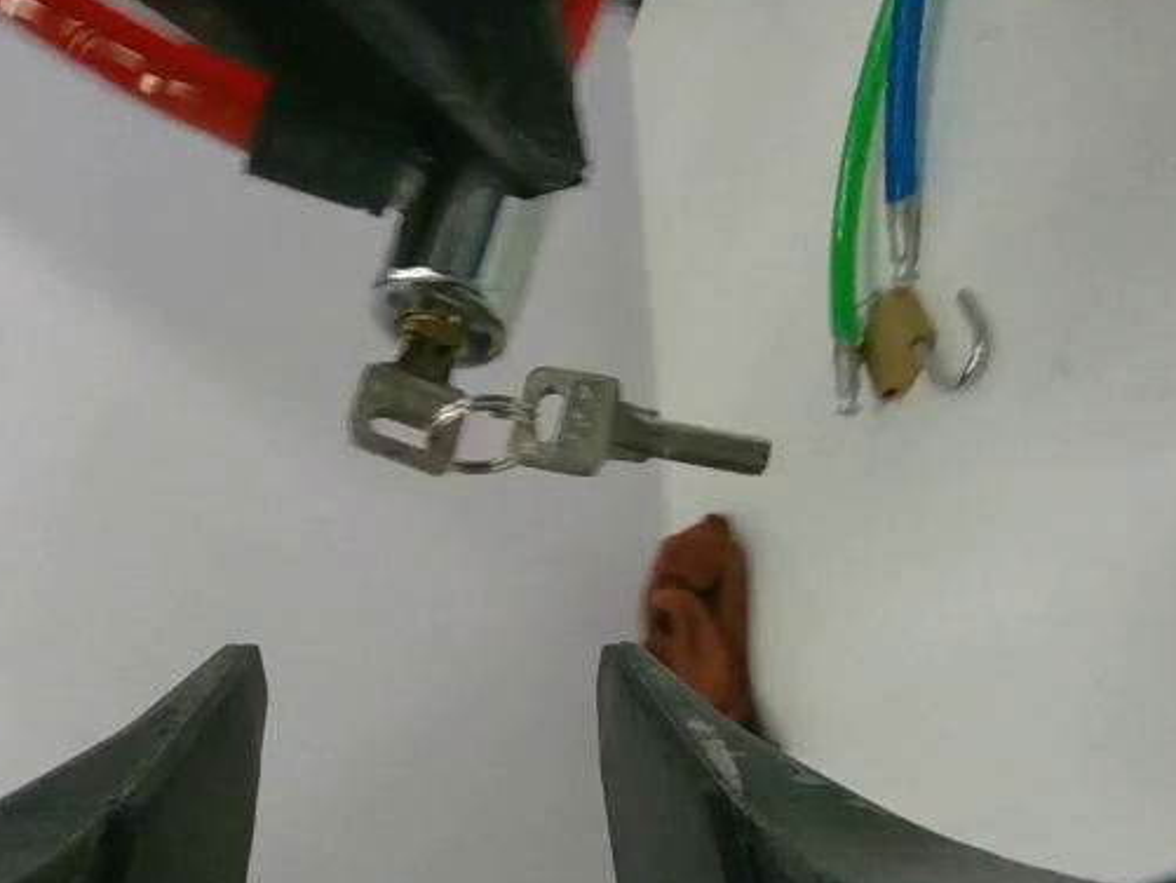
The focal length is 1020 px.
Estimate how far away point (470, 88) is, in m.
0.157
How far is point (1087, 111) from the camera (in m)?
0.321
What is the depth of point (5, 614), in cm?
68.5
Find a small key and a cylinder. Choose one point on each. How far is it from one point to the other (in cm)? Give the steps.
Small key: at (609, 428), depth ≈ 16.5 cm
Cylinder: at (470, 226), depth ≈ 16.2 cm
Difference in the image plane ≈ 3.9 cm
Depth difference = 16.5 − 16.2 = 0.3 cm
Distance = √(difference in the image plane² + depth difference²) = √(3.9² + 0.3²) = 3.9 cm
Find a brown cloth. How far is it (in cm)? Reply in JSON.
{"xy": [698, 585], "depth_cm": 59.1}
